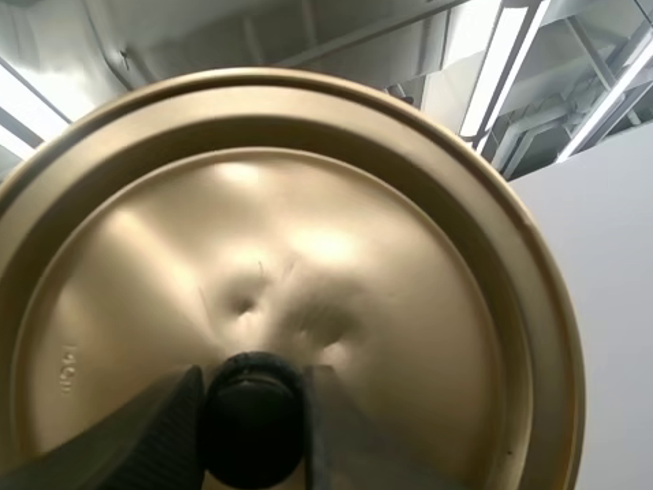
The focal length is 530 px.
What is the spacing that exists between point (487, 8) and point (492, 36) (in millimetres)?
117

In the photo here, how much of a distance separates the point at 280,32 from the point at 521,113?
110.19 inches

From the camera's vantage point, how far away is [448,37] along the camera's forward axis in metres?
2.438

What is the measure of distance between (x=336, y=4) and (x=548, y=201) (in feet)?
6.059

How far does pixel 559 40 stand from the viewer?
3.642 meters

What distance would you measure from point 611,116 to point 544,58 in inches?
40.76

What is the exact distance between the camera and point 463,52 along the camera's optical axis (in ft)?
8.426

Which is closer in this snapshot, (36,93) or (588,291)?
(588,291)

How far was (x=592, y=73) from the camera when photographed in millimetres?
4006

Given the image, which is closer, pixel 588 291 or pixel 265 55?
pixel 588 291

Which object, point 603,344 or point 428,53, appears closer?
point 603,344

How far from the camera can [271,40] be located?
7.128 feet

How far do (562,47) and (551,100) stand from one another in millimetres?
594

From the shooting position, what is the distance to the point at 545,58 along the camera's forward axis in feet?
12.205

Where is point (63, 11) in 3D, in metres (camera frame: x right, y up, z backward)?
(-0.946, 0.841, -1.882)

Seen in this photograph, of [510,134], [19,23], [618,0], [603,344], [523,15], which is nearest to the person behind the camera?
[603,344]

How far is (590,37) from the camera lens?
3687mm

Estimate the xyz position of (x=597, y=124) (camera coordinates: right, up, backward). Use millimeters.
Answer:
(2109, 936, -4189)

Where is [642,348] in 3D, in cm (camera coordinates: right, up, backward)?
(26.6, -8.8, -45.0)

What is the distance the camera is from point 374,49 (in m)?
2.374

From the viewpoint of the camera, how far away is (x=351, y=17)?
216.7cm

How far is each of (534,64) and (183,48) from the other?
2637mm

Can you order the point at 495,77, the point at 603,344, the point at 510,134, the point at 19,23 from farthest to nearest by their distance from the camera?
the point at 510,134, the point at 495,77, the point at 19,23, the point at 603,344
